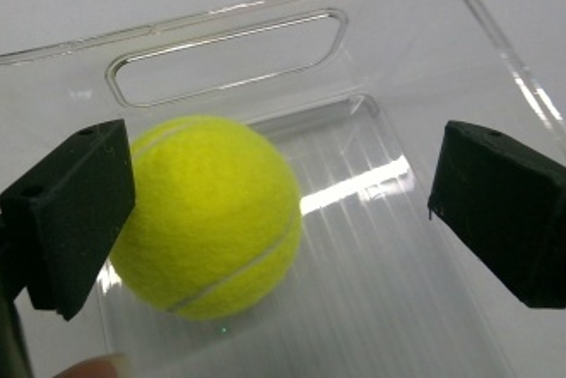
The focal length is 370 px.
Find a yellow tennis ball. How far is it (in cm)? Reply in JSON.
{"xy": [209, 216], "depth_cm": 10.6}
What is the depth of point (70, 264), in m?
0.072
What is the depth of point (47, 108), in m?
0.181
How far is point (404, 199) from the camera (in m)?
0.172
